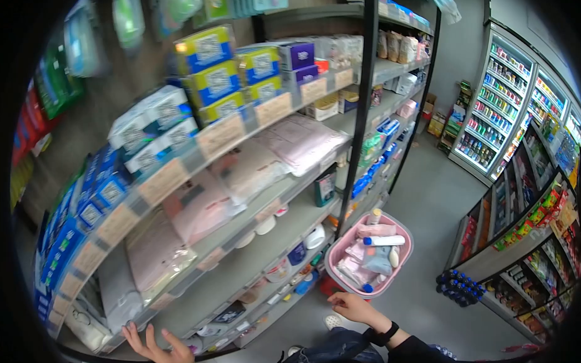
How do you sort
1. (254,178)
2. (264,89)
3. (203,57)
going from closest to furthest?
(203,57)
(264,89)
(254,178)

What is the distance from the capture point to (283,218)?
581 millimetres

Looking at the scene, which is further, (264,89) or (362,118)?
(362,118)

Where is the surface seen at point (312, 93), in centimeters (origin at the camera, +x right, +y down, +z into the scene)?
(3.2, -13.3, 26.4)

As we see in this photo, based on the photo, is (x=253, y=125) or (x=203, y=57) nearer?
(x=203, y=57)

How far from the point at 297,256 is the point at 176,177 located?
0.62 metres

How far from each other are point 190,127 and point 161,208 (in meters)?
0.24

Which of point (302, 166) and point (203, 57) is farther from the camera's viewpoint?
point (302, 166)

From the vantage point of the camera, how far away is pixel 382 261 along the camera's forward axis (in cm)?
70.2

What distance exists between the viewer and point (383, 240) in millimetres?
754

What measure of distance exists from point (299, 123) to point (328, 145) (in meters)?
0.12

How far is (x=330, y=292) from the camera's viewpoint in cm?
114.8

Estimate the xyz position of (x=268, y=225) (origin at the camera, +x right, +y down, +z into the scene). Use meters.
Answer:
(-0.068, 0.134, 0.567)

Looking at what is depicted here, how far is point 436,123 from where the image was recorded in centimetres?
220.8

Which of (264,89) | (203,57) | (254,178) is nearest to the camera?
(203,57)

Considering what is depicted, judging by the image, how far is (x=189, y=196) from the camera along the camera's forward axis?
322 mm

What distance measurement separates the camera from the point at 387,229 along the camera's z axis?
81.9 cm

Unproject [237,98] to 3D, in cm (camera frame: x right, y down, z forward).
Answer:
(-6.1, -9.5, 19.8)

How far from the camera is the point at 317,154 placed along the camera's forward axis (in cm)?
39.8

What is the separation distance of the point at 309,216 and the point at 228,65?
48.7cm

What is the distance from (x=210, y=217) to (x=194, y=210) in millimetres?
33

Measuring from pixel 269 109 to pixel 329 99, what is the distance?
0.33 metres

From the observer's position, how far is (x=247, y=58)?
175 millimetres
